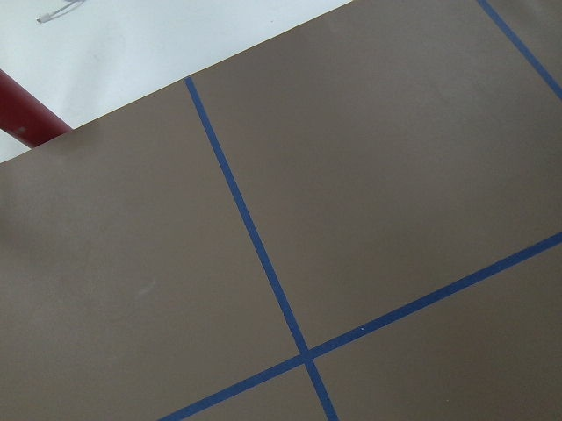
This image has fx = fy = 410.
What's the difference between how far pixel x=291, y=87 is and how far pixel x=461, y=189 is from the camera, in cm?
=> 7.3 centimetres.
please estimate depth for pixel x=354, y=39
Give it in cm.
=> 55.0 centimetres.
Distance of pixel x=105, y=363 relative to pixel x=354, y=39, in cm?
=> 51.1 centimetres.
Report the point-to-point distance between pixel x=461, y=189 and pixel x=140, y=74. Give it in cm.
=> 52.4 centimetres.
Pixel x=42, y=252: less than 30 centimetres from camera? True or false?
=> False.
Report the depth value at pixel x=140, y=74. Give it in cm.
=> 67.1 centimetres.
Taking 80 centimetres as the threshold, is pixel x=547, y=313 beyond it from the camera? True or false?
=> False.
